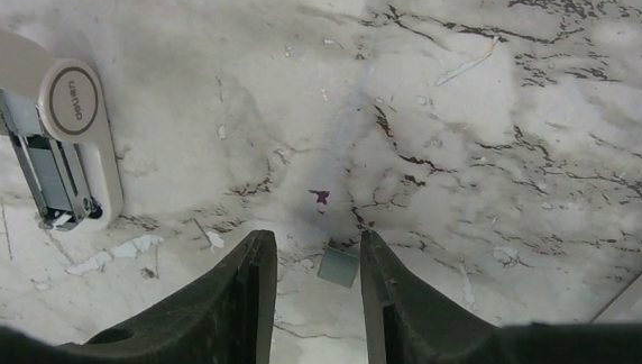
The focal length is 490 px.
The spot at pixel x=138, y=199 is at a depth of 18.1 centimeters.
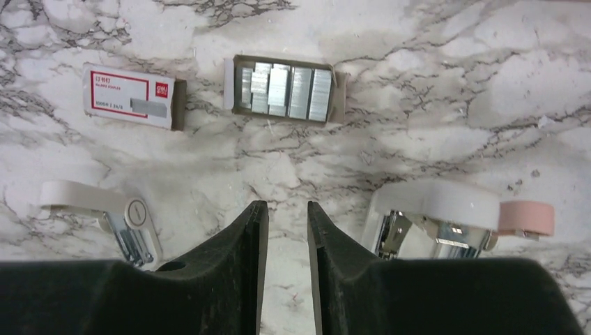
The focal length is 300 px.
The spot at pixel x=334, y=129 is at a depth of 22.2 centimeters.
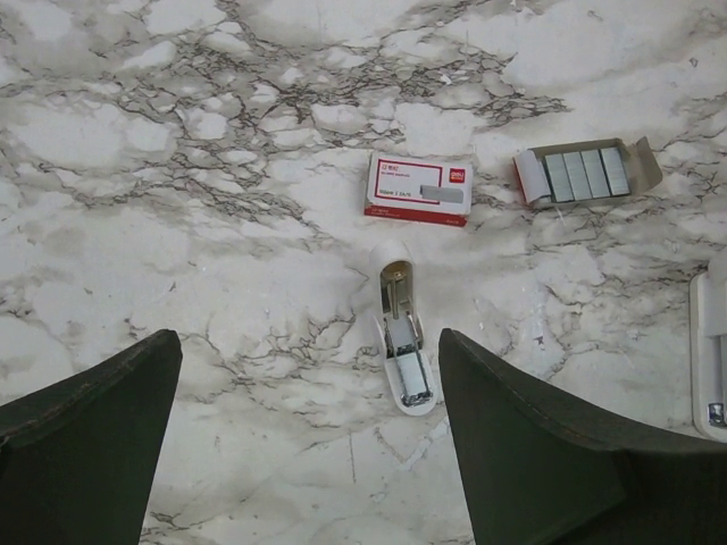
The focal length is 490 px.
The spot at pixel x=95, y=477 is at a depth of 9.1 centimeters.
